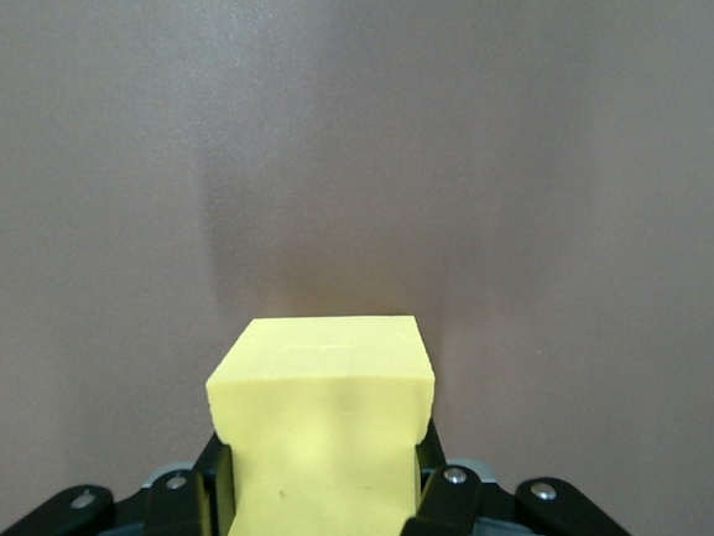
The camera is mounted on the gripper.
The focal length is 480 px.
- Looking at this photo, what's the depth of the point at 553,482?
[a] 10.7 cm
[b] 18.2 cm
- [a]
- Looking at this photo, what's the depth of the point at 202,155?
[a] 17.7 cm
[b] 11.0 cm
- [a]
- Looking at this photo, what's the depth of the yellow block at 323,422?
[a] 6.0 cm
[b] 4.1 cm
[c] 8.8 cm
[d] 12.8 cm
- [d]
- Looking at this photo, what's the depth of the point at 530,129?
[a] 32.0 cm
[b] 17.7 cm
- [b]
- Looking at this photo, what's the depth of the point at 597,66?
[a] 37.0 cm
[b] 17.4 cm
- [b]
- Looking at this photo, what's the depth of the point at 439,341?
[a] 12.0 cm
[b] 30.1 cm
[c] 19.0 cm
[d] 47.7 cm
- [c]
